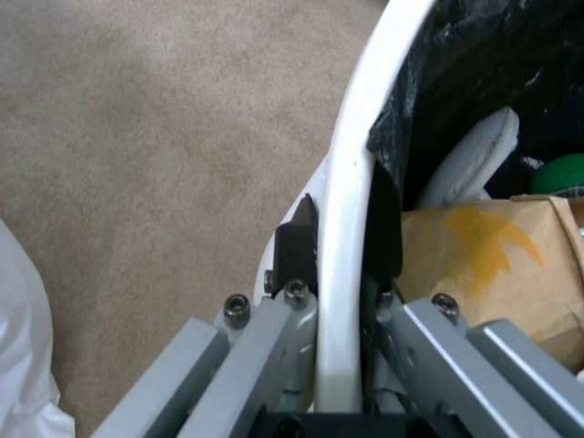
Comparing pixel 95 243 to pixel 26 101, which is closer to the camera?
pixel 95 243

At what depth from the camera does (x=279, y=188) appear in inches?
23.94

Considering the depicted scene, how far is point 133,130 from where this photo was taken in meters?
0.597

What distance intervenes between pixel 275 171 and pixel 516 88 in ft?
1.612

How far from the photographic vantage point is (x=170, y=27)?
31.17 inches

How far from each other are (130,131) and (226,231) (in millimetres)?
265

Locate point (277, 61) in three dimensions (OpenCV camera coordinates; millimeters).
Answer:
(-38, -323, 813)

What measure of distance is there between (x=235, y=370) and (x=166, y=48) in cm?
81.6

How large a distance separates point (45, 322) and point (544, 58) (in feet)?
1.601

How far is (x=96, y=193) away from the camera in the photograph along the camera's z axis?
0.511 m

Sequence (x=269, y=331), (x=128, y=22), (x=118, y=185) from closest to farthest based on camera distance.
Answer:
(x=269, y=331)
(x=118, y=185)
(x=128, y=22)

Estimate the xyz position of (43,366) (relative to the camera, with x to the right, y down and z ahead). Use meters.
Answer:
(-0.288, 0.129, 0.343)

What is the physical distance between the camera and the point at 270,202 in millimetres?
586

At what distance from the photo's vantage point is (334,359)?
9.4 centimetres

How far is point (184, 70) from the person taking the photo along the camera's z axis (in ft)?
2.345

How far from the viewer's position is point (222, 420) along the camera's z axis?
6.2cm

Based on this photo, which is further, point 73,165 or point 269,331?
point 73,165
